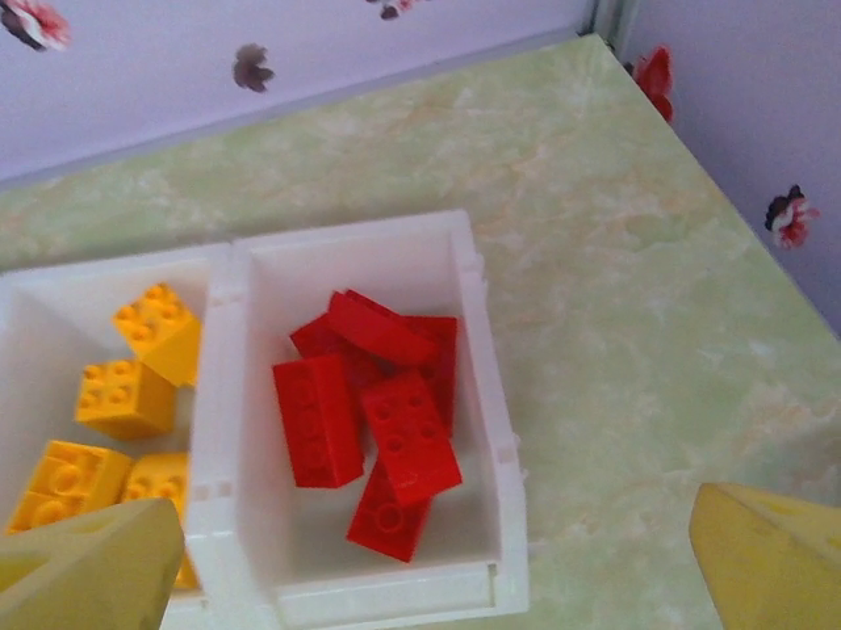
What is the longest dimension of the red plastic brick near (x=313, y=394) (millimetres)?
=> approximately 62 millimetres
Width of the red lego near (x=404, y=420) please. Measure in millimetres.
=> approximately 32 millimetres
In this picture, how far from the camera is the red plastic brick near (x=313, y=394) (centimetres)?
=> approximately 25.2 centimetres
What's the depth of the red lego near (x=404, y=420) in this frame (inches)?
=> approximately 9.5 inches
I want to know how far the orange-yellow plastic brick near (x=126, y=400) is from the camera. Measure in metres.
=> approximately 0.261 metres
